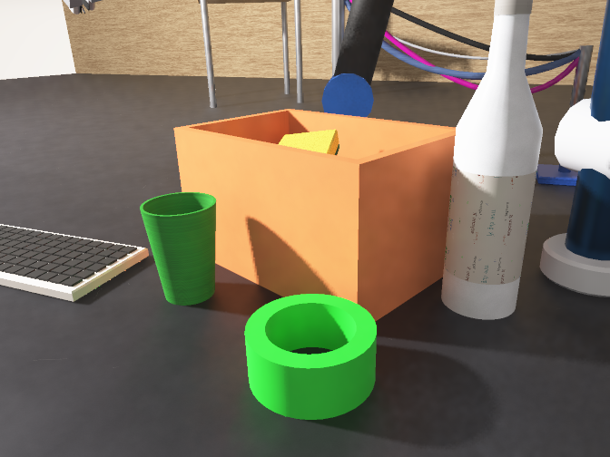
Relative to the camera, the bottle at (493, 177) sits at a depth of forty-four centimetres.
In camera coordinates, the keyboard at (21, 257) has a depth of sixty-two centimetres.
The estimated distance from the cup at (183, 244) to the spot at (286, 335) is fifteen centimetres.
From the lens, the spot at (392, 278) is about forty-nine centimetres away.
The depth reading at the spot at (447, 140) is fifty centimetres.
